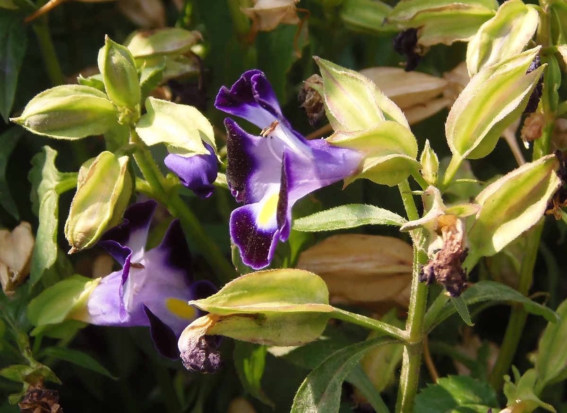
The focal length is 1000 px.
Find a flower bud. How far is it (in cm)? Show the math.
Pixel: (69, 113)
Edge pixels: (11, 118), (116, 109)
Apparent span = √((116 - 11)² + (118 - 109)²) = 105 px
Actual span ≈ 1.6 cm
Depth = focal length · actual span / apparent span = 1000 · 1.6 / 105 = 15.2 cm
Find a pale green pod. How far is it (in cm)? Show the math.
Pixel: (490, 105)
Edge pixels: (453, 155), (538, 47)
Apparent span = √((538 - 453)² + (155 - 47)²) = 137 px
Actual span ≈ 1.8 cm
Depth = focal length · actual span / apparent span = 1000 · 1.8 / 137 = 13.1 cm
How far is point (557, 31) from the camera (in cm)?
15.7
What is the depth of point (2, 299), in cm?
16.8
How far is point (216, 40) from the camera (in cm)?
20.5
